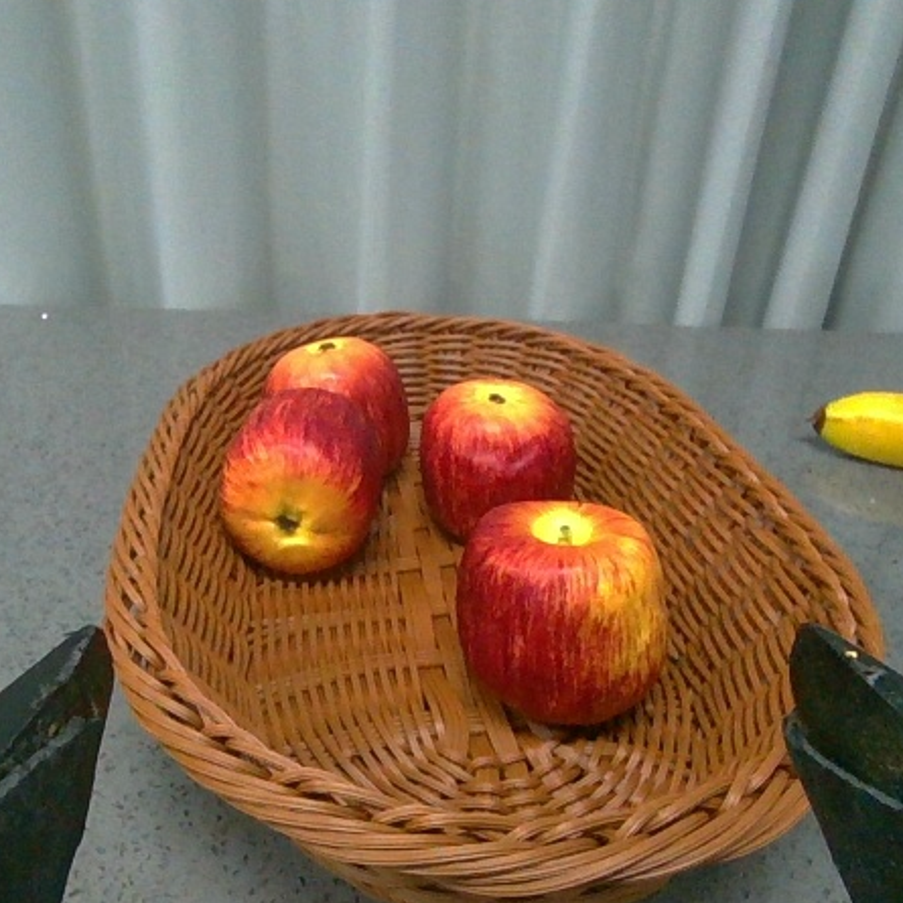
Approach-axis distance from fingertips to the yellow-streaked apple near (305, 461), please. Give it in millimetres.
189 millimetres or so.
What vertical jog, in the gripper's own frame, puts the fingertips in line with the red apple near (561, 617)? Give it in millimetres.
The up/down offset of the red apple near (561, 617) from the tool axis, in the gripper frame, is 87 millimetres down.
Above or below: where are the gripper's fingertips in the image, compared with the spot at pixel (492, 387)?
In the image, the gripper's fingertips are below the spot at pixel (492, 387).
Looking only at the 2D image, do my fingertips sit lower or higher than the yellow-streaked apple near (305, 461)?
The fingertips are lower in the 2D image.
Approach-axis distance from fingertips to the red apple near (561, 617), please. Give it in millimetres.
106 millimetres or so.
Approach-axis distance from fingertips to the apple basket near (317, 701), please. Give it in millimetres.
123 millimetres or so.
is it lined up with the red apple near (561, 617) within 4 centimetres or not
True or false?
False.
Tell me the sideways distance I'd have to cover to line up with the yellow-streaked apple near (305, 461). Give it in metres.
0.031 metres to the left, approximately.
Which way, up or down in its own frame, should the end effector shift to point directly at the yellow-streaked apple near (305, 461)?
The gripper should go down.
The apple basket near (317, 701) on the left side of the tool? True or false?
True.
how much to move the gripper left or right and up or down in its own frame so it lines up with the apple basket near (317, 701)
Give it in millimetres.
You'd move 25 millimetres to the left and 138 millimetres down.
